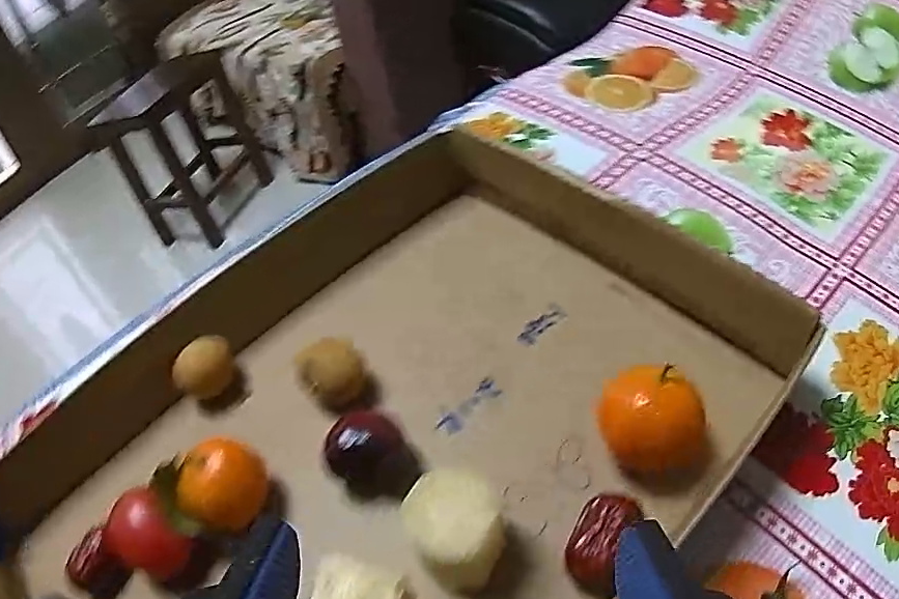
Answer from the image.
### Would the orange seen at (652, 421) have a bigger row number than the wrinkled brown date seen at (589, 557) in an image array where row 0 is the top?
no

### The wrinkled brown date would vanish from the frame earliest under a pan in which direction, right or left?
left

